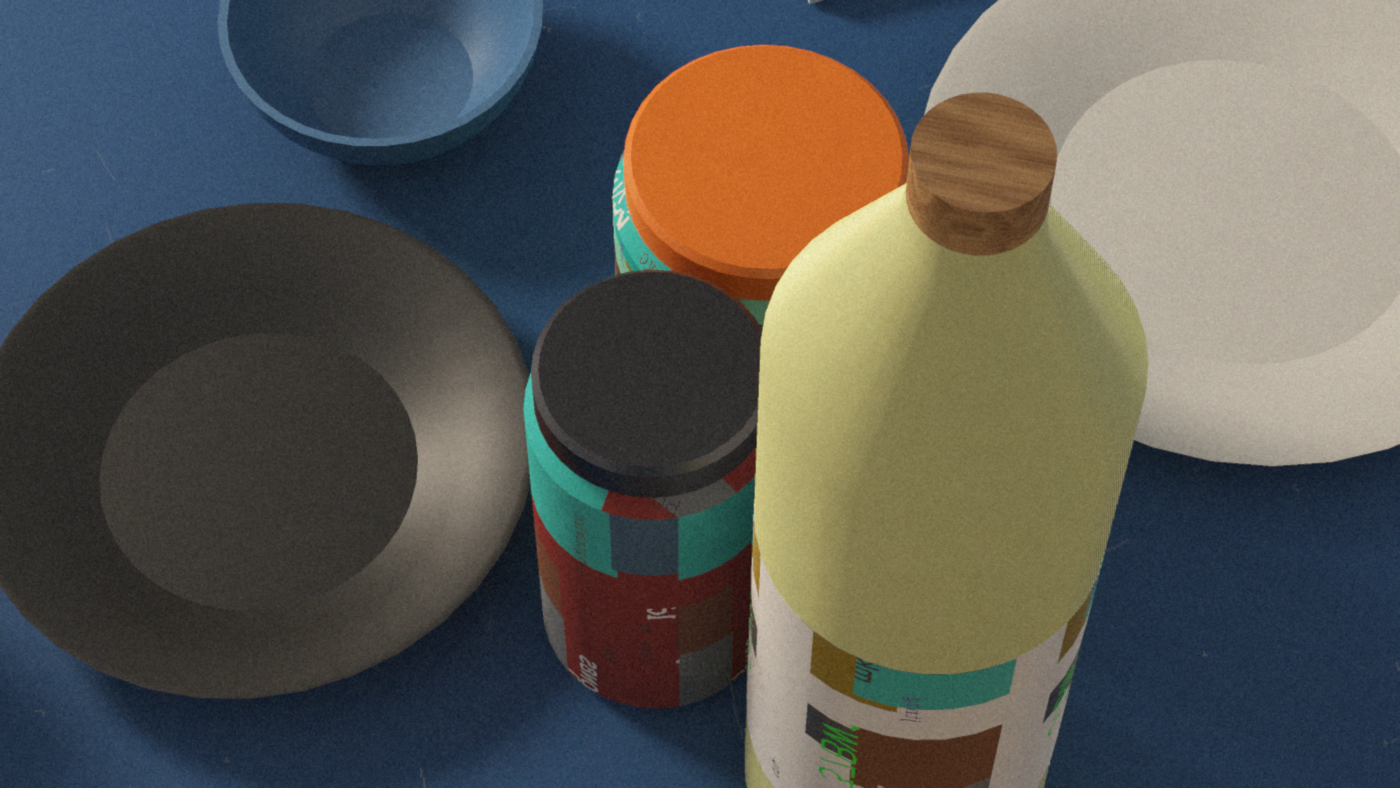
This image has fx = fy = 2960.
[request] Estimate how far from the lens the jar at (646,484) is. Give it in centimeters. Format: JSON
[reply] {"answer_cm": 76.4}
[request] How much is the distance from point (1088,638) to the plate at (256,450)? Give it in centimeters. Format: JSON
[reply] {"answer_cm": 26.3}
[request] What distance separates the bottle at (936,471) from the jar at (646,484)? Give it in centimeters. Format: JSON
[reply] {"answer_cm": 13.6}
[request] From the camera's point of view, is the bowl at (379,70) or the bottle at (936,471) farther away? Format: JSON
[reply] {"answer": "bowl"}
